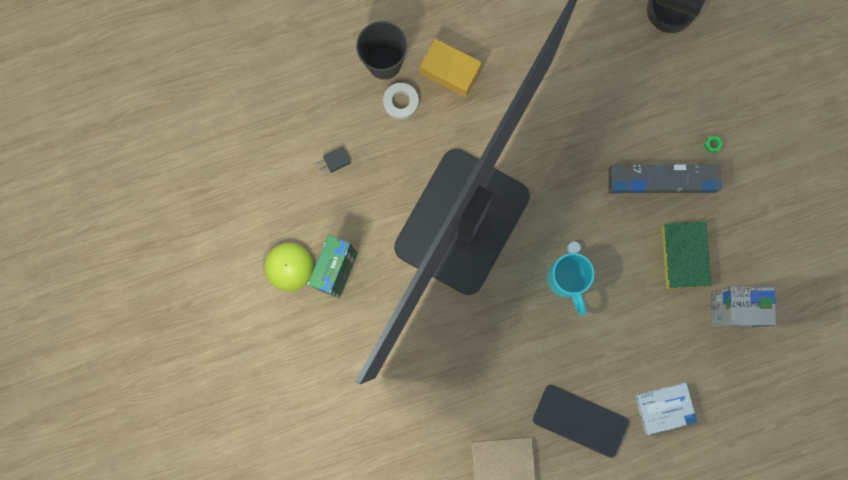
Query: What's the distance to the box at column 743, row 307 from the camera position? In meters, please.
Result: 1.75 m
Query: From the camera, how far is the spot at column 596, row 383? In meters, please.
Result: 1.87 m
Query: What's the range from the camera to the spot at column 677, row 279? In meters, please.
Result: 1.86 m
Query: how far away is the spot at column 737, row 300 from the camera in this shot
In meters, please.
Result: 1.75 m
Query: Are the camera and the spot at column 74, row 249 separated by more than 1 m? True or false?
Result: true
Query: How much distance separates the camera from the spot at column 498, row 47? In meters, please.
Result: 1.93 m
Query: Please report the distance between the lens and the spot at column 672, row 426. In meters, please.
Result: 1.83 m
